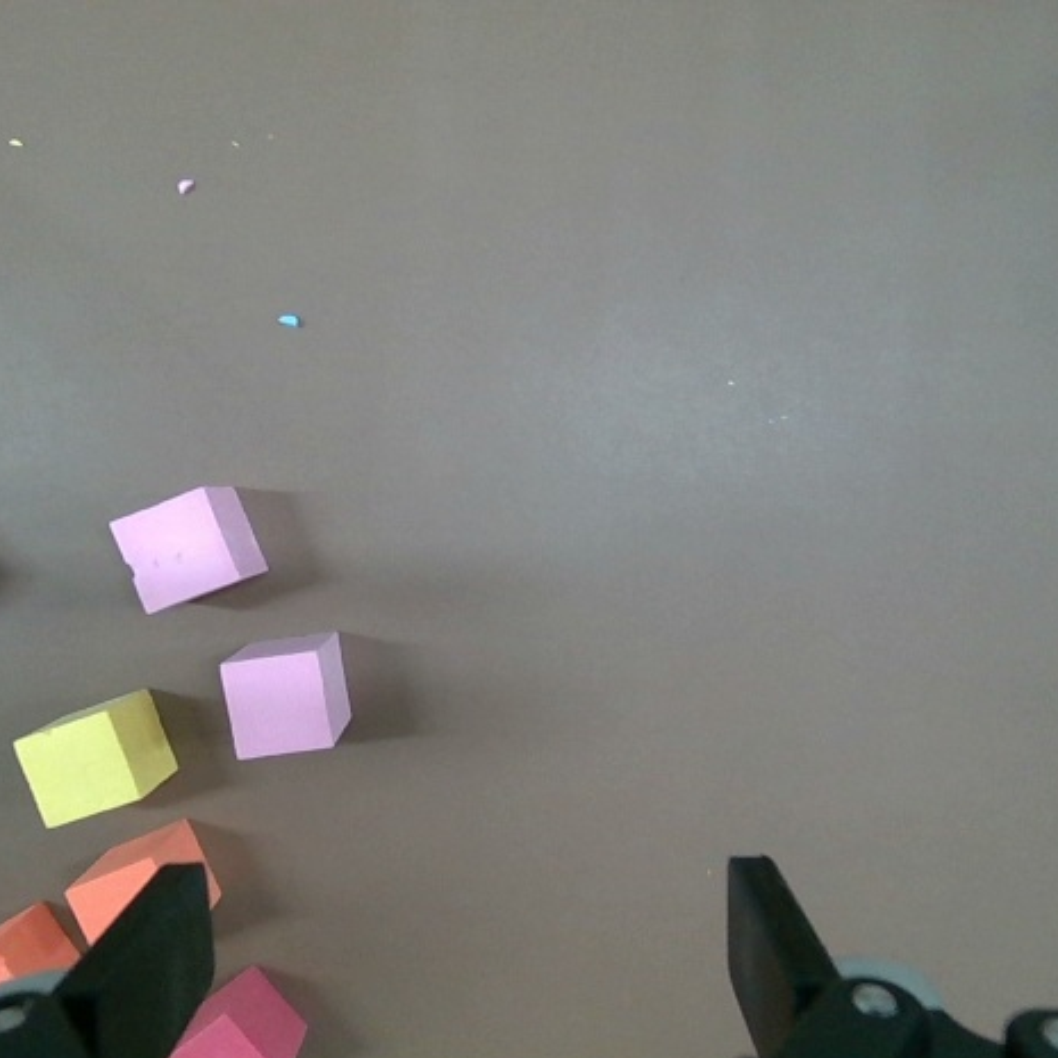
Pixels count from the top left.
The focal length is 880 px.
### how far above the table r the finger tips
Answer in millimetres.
Approx. 418 millimeters

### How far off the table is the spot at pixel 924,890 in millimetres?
Approx. 0 millimeters

